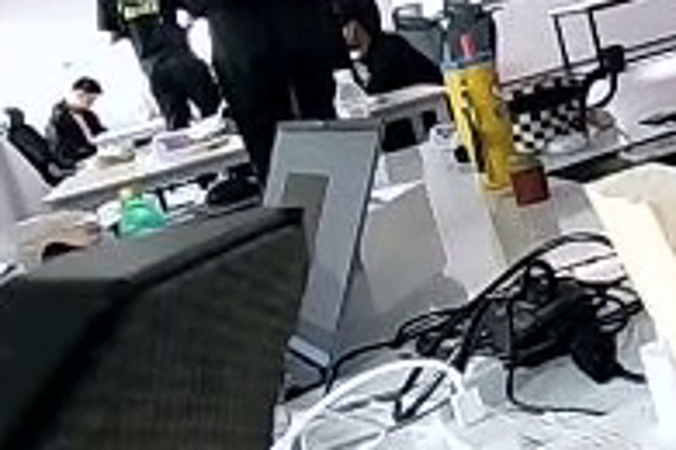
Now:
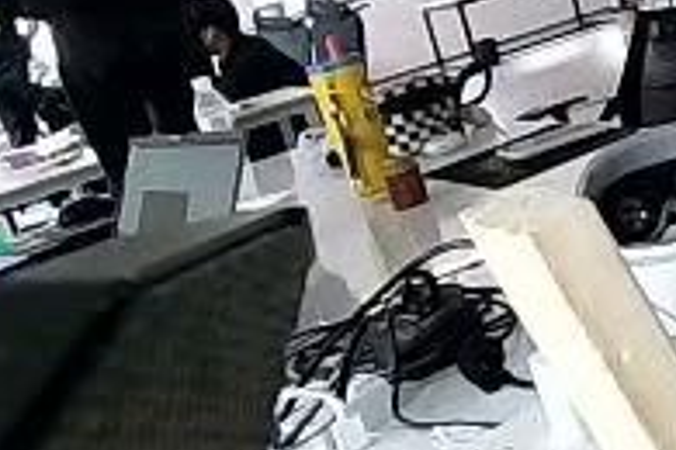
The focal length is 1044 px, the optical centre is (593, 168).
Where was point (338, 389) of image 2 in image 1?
[457, 366]
